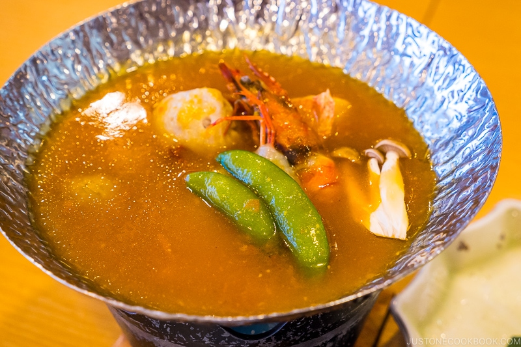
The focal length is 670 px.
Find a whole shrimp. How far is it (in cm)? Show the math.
Pixel: (279, 126)
Edges: (223, 62), (327, 185)
Span in pixels = sqrt((327 - 223)**2 + (185 - 62)**2) = 161 px
Real span ~ 7.5 cm
Distance = focal length * real span / span in pixels = 670 * 7.5 / 161 = 31.2 cm
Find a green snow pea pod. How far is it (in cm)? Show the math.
Pixel: (283, 206)
Edges: (238, 150), (327, 262)
Span in pixels = sqrt((327 - 238)**2 + (262 - 150)**2) = 143 px
Real span ~ 5.8 cm
Distance = focal length * real span / span in pixels = 670 * 5.8 / 143 = 27.2 cm
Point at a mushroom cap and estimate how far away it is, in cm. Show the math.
Pixel: (393, 148)
Edges: (376, 143), (410, 152)
Span in pixels = sqrt((410 - 376)**2 + (152 - 143)**2) = 35 px
Real span ~ 1.6 cm
Distance = focal length * real span / span in pixels = 670 * 1.6 / 35 = 30.6 cm
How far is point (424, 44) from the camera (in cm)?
33.2
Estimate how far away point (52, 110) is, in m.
0.33
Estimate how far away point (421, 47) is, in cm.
33.3
